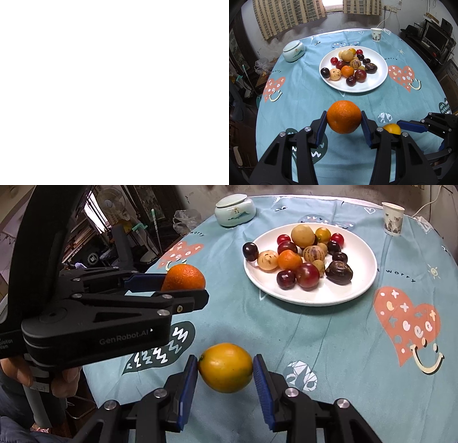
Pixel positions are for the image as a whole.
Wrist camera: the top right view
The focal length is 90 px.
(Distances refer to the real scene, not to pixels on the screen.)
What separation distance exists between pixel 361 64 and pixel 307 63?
24.7 cm

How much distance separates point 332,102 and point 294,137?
0.197 metres

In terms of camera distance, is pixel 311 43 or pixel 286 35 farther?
pixel 286 35

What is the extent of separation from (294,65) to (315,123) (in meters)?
0.395

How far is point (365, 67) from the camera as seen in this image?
0.996 feet

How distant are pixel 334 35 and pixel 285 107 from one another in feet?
1.767

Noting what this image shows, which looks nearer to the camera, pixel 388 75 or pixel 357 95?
pixel 357 95

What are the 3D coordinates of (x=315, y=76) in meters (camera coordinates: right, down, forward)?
(-0.108, -0.052, 0.322)

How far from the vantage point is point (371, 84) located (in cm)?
27.9

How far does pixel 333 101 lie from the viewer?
0.265 meters

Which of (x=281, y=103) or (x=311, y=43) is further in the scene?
(x=311, y=43)

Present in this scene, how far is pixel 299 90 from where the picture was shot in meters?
0.294

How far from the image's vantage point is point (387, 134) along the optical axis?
0.219 feet

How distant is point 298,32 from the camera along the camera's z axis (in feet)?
2.725

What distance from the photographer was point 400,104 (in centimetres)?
24.1

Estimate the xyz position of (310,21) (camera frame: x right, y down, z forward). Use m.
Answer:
(-0.403, -0.828, 0.761)

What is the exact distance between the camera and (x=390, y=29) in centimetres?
91.1

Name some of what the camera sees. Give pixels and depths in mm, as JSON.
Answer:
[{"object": "big round table", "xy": [297, 99], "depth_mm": 275}, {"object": "small paper cup", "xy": [376, 34], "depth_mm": 417}, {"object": "big round orange", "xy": [344, 116], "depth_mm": 98}, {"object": "smooth white round plate", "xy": [377, 79], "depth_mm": 287}, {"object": "lid", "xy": [291, 45], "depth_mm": 358}]
